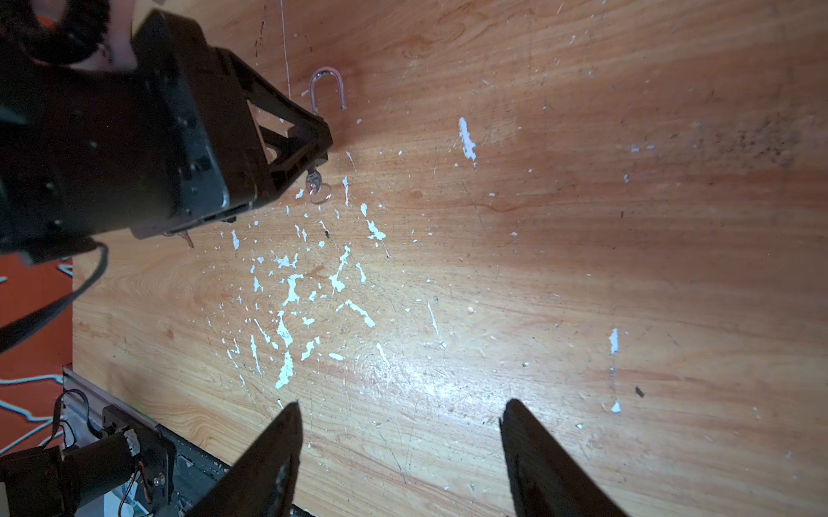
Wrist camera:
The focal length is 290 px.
How much approach distance remains between the fingertips and the key near (x=312, y=181)?
[A] 175 mm
[B] 80 mm
Answer: A
lateral offset of the key near (x=312, y=181) from the gripper fingers?
[A] 73 mm left
[B] 73 mm right
Answer: A
Homework: given the wrist camera view, must the robot's hand move up or down to point directly at the key near (x=312, y=181)?
[A] up
[B] down
Answer: A
